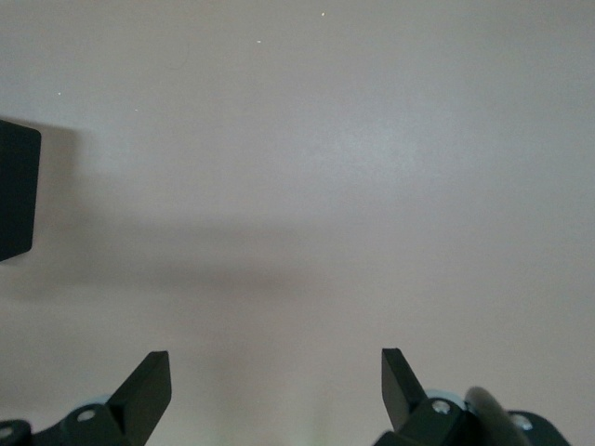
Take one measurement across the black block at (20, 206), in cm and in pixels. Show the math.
Physical span ≈ 22.0 cm
Edge pixels: (20, 125), (20, 254)
Span in pixels = 254 - 125 = 129 px
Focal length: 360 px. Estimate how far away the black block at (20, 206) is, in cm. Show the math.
Distance = focal length × physical span / span in pixels = 360 × 22.0 / 129 = 61.4 cm
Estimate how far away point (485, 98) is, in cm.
59.2
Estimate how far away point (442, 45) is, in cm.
58.5
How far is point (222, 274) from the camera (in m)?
0.651
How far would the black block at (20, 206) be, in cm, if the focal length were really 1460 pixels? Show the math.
Distance = focal length × physical span / span in pixels = 1460 × 22.0 / 129 = 249.0 cm
